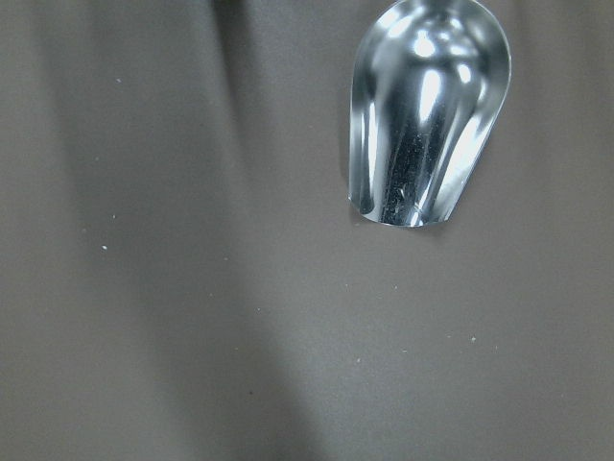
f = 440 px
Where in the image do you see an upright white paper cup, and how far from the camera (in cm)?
no upright white paper cup in this image

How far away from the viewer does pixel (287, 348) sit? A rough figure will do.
33 centimeters

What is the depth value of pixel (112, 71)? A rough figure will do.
31 centimeters

